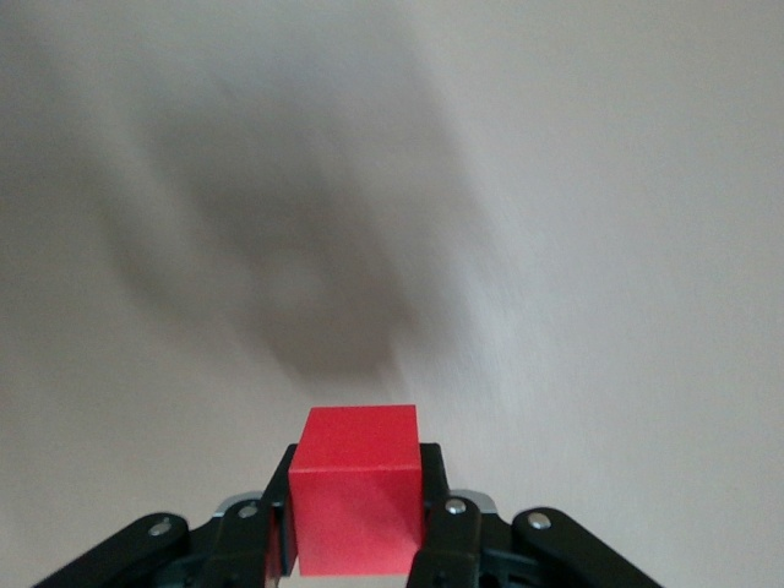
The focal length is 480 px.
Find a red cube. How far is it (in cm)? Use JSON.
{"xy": [360, 502], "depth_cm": 12.3}
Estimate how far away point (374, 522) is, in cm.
12.4
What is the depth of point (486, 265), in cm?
20.4
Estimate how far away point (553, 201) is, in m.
0.200
